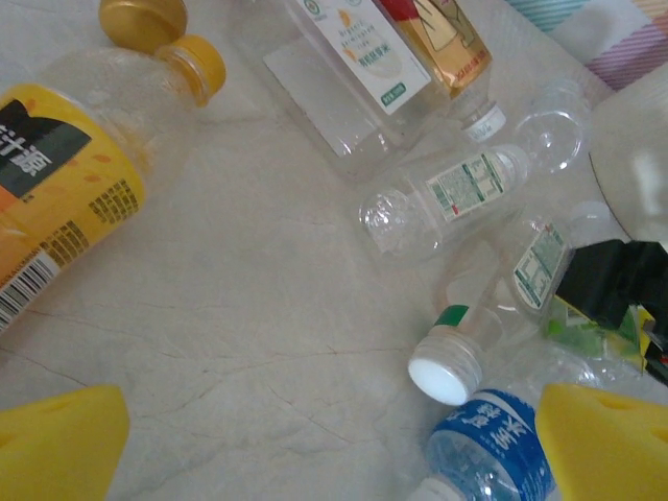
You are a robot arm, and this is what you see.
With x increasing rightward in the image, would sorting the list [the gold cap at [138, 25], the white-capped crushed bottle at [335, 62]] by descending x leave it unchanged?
no
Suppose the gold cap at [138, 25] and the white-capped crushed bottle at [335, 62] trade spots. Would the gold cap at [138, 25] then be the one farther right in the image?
yes
